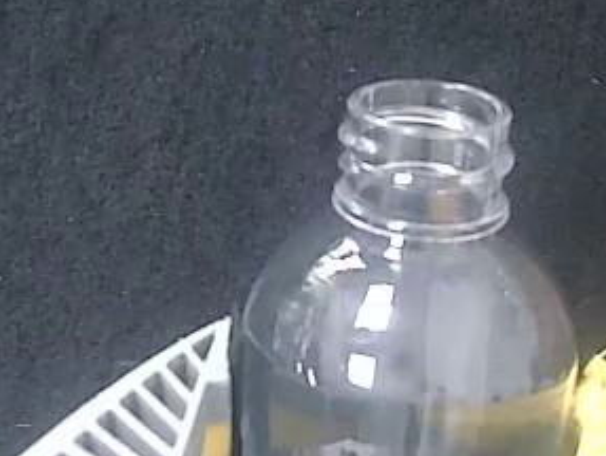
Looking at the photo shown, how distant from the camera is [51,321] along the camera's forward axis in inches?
7.91

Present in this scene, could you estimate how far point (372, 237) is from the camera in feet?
0.36

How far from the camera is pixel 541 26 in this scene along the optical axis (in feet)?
0.68

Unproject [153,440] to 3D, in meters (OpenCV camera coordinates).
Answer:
(-0.017, 0.023, 0.108)

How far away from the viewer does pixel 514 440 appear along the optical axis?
10.8 cm

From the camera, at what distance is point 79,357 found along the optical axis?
0.649ft

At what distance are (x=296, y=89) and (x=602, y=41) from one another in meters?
0.07

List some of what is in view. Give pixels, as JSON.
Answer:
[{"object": "clear bottle", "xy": [421, 163]}]

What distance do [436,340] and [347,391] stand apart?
0.037ft

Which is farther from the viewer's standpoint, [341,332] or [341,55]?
[341,55]

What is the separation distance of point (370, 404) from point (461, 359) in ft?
0.04

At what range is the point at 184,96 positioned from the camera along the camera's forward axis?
21.4 cm

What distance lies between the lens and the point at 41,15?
0.737ft

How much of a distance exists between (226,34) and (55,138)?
0.04m

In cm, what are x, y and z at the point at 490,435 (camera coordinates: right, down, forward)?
(2.1, 2.3, 10.6)

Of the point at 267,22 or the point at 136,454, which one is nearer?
the point at 136,454

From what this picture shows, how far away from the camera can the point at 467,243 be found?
11.0 centimetres

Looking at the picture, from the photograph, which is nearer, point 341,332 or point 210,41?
point 341,332
